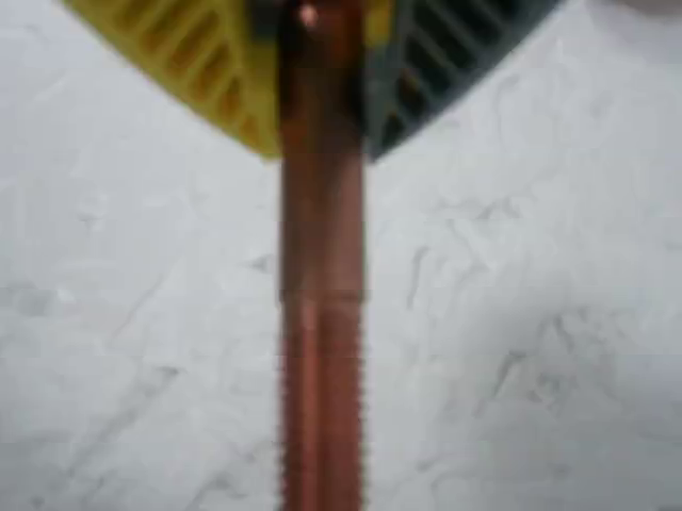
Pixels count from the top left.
The camera sees the point at (296, 142) at a depth of 95 millimeters.
